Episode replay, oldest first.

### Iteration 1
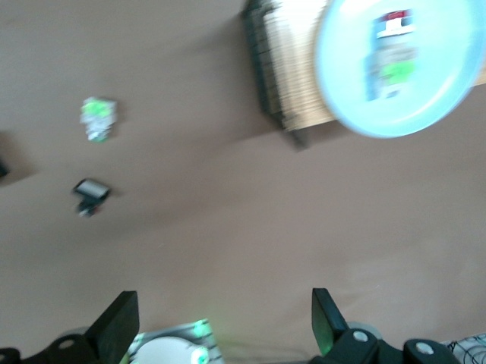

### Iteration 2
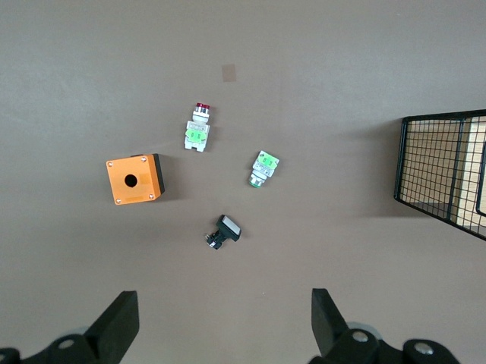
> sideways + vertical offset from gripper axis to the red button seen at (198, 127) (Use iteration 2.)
The move is 7.2 centimetres left and 13.2 centimetres up.
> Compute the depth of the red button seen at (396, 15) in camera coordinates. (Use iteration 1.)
Maybe 30.7 centimetres.
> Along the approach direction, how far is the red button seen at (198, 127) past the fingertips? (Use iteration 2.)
Roughly 36.4 centimetres.
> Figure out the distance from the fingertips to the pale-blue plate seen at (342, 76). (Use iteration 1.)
Something like 26.5 centimetres.
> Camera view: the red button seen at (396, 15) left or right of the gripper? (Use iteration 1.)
Right, I think.
